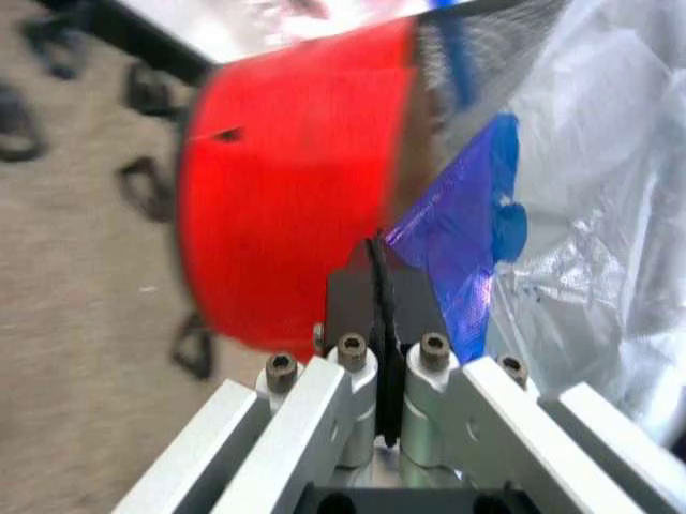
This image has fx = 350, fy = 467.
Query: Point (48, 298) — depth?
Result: Roughly 31.4 cm
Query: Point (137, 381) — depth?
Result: Roughly 35.9 cm
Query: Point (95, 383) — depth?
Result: Roughly 32.7 cm
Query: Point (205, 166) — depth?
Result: Roughly 21.8 cm
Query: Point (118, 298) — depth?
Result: Roughly 36.4 cm
